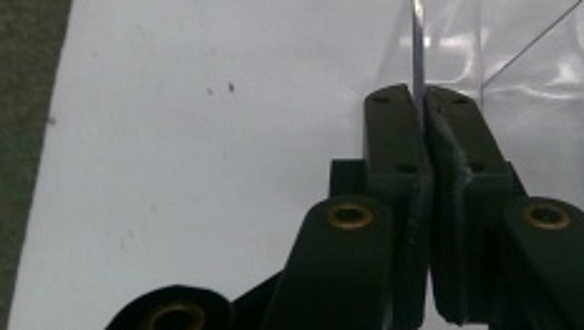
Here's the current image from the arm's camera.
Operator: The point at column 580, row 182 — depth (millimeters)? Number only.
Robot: 193
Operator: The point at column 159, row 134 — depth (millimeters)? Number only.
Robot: 206
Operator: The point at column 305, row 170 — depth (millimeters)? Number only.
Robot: 201
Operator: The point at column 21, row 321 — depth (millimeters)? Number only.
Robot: 197
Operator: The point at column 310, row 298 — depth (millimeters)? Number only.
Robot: 63
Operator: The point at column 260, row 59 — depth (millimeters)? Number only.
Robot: 211
